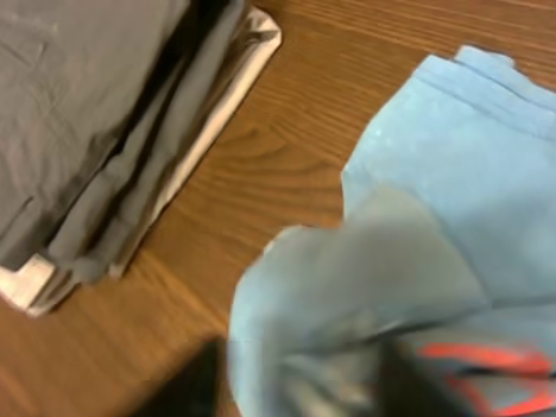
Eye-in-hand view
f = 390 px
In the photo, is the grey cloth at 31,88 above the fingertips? Yes.
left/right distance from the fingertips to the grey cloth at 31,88 Just about 0.200 m left.
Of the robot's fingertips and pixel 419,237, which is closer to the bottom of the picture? The robot's fingertips are nearer the bottom of the picture than pixel 419,237.
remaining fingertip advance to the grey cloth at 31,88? About 0.224 m, forward only.
